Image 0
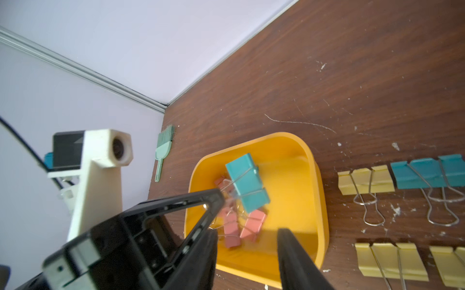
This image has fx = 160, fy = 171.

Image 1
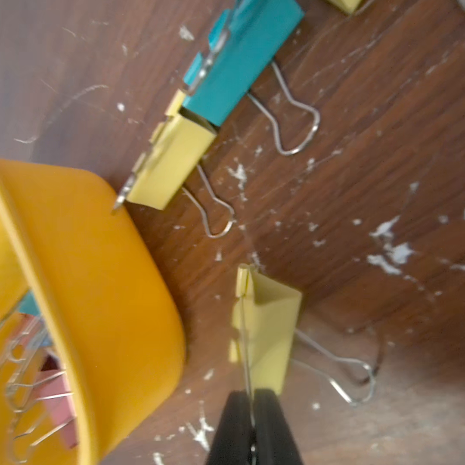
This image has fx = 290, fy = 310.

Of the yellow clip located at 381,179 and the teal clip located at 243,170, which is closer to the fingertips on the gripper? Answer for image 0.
The teal clip.
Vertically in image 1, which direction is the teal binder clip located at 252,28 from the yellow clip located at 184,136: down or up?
Up.
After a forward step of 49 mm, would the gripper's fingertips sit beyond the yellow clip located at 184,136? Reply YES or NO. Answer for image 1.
NO.
